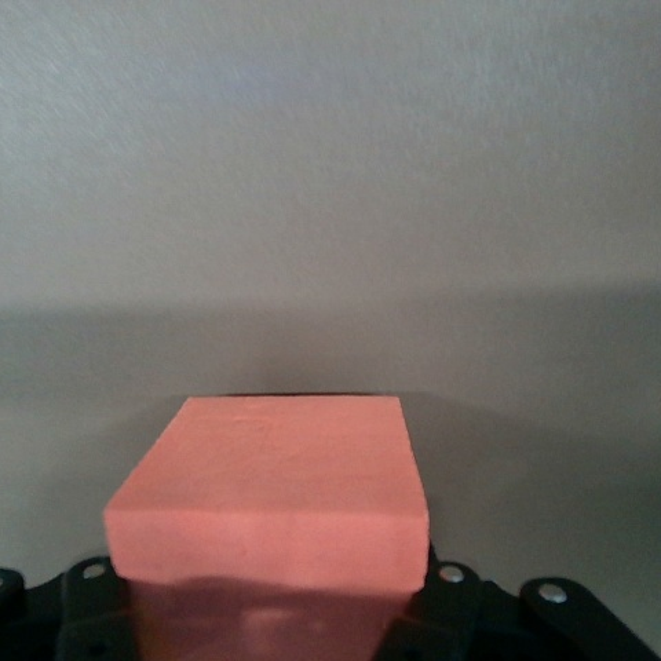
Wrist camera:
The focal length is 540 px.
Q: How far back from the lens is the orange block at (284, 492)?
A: 0.111 m, roughly.
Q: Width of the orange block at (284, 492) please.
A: Something like 0.064 m.
